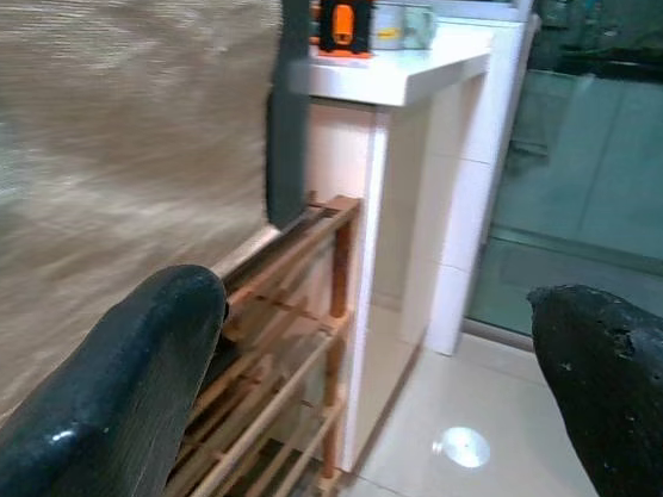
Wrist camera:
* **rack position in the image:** (x=303, y=329)
